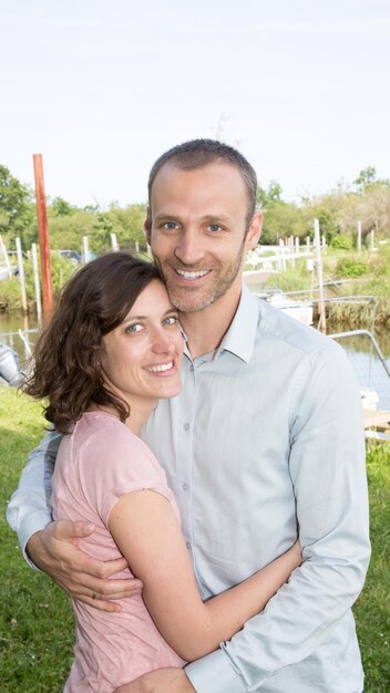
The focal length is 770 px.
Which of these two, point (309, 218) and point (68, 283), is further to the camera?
point (309, 218)

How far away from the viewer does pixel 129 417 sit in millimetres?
1972

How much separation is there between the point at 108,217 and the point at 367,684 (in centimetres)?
3969

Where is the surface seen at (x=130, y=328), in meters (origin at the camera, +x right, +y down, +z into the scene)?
(-0.16, -0.05, 1.93)

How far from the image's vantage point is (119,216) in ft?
142

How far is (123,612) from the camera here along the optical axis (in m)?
1.72

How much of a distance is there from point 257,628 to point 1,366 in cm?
888

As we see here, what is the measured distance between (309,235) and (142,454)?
45469 mm

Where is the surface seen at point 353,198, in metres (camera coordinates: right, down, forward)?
(8.75, -8.14, 42.41)

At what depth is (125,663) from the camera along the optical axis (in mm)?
1701

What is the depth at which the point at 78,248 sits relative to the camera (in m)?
44.2

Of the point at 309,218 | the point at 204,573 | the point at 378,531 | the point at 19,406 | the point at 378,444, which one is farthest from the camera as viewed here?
the point at 309,218

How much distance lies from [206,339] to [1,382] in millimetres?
9649

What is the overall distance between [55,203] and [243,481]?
6081 centimetres

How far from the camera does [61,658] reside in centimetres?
371

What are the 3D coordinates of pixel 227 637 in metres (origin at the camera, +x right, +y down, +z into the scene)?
(0.07, 0.64, 1.68)

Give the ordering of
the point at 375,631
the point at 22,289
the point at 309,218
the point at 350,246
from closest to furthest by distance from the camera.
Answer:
the point at 375,631 → the point at 22,289 → the point at 350,246 → the point at 309,218

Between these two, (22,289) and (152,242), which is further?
(22,289)

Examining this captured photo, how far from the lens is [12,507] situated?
2.19m

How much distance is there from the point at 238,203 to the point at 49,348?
623mm

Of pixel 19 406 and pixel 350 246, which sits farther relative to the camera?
pixel 350 246

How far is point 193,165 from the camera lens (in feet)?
6.41

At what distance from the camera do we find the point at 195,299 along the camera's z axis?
1.98 meters
